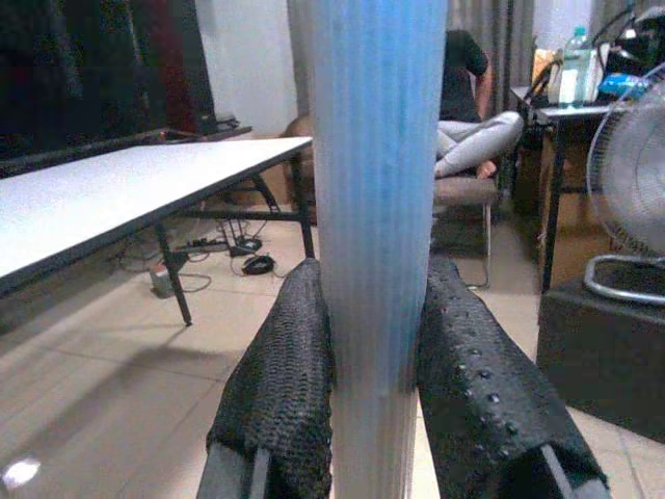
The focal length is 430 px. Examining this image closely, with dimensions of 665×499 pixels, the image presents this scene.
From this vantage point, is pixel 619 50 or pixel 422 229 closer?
pixel 422 229

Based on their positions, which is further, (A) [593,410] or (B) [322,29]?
(A) [593,410]

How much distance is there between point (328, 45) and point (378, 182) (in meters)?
0.02

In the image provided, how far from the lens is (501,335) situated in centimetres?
7.0

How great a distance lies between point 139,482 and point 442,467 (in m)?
1.10

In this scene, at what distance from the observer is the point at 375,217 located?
69mm

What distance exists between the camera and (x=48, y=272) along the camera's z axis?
525 millimetres

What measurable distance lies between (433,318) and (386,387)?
0.055 ft

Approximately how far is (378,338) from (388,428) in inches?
0.99

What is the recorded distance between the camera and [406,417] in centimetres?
9.3

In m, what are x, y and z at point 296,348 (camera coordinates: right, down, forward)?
(-0.006, 0.017, 0.070)

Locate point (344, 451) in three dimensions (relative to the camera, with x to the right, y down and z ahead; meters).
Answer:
(0.002, 0.047, 0.097)

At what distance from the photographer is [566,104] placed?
48.52 inches

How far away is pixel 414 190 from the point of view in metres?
0.07

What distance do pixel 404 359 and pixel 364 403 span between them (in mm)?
13

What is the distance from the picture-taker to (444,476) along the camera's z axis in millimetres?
62

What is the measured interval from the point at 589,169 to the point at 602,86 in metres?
0.49

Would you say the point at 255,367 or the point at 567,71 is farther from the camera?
the point at 567,71

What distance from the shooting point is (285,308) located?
3.28 inches

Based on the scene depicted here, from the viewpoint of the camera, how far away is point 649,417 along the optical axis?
90.6 centimetres

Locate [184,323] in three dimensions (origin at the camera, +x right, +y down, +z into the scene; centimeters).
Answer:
(-54.8, 27.7, 154.0)
